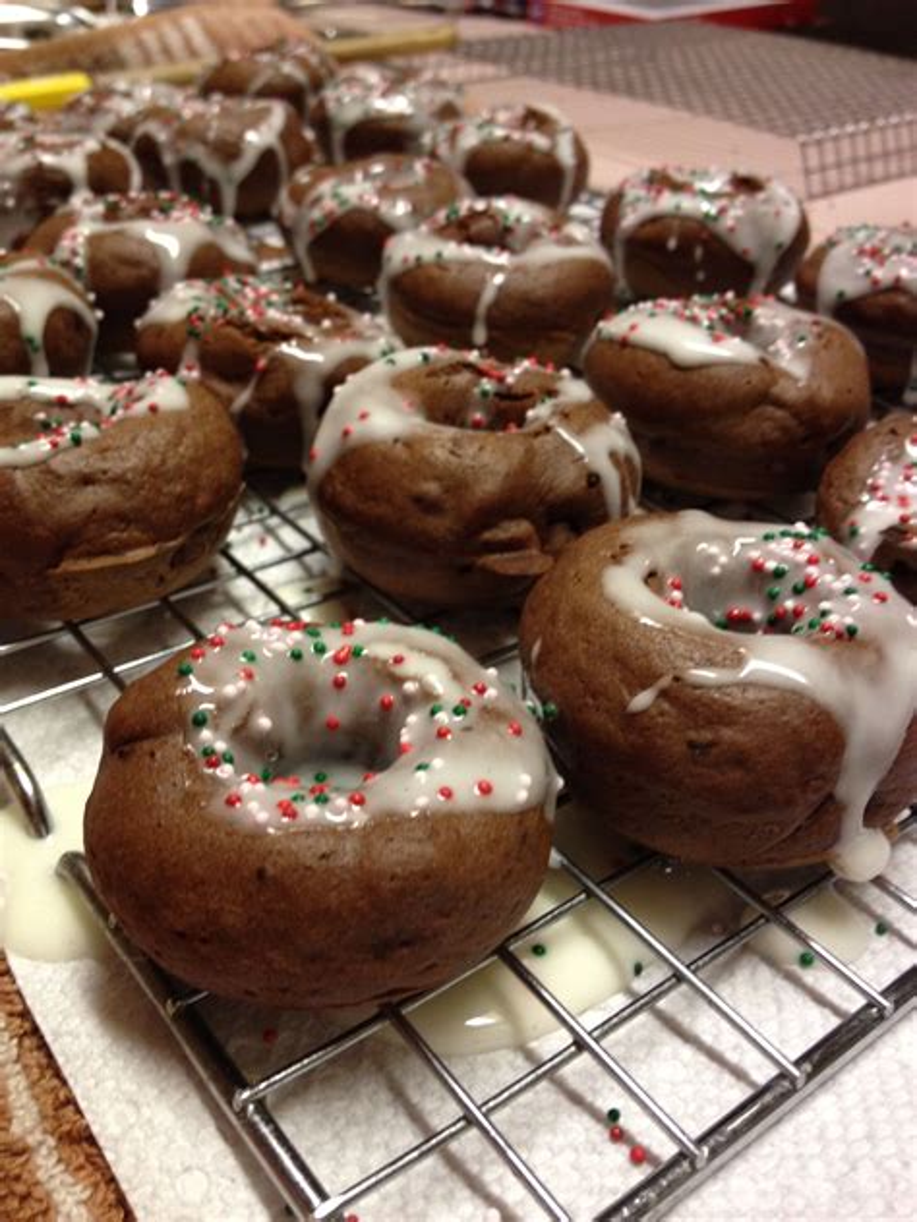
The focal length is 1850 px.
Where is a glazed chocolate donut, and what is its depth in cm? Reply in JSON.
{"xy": [318, 814], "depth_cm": 28.9}
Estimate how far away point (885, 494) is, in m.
0.384
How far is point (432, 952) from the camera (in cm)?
28.9
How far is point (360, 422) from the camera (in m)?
0.383
